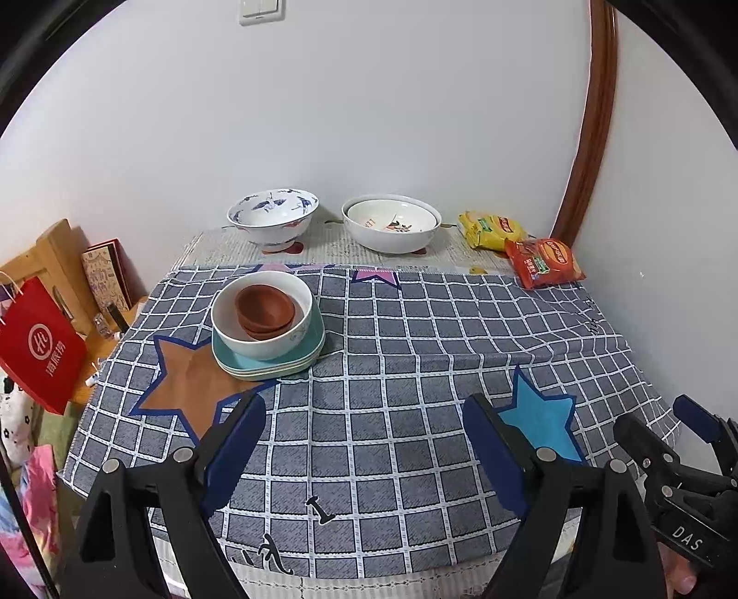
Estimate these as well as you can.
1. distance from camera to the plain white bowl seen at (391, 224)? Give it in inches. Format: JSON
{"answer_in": 23}
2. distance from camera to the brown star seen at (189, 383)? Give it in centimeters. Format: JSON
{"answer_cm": 30}
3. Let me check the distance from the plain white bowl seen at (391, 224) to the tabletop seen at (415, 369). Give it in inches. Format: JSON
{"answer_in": 15}
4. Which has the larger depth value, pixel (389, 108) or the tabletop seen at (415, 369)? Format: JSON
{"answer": "pixel (389, 108)"}
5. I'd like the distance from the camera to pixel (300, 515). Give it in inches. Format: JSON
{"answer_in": 8}
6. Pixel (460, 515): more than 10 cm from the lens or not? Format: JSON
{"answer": true}
